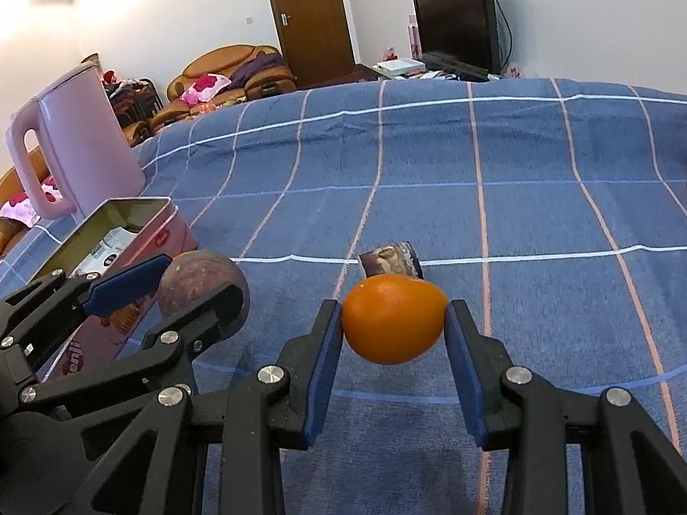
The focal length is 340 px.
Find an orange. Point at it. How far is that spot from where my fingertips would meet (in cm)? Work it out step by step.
Where the fingertips would meet: pixel (393, 314), depth ≈ 12.9 cm
Orange: pixel (391, 315), depth ≈ 11.0 cm
Ahead = object depth − fingertip depth = 11.0 − 12.9 = -1.9 cm
Right of the fingertips ≈ -0.1 cm
Down from the fingertips ≈ -0.5 cm
Distance = √(ahead² + right² + down²) = √((-1.9)² + (-0.1)² + (-0.5)²) = 2.0 cm
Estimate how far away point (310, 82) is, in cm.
397.9
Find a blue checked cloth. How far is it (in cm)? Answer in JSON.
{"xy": [549, 212], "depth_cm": 22.9}
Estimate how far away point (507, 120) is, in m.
0.288
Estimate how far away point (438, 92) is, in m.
0.312
